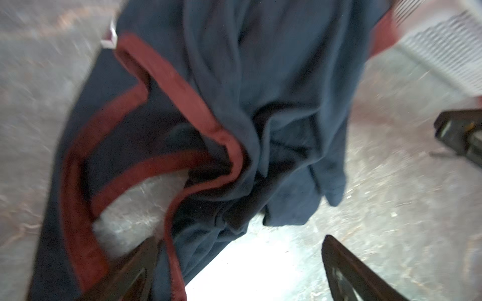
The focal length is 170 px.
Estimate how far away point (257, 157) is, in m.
0.12
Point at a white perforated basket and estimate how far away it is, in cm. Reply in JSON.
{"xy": [439, 26], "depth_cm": 28.6}
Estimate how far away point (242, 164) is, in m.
0.12
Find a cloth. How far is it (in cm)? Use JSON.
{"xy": [220, 92], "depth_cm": 11.6}
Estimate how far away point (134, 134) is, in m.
0.17
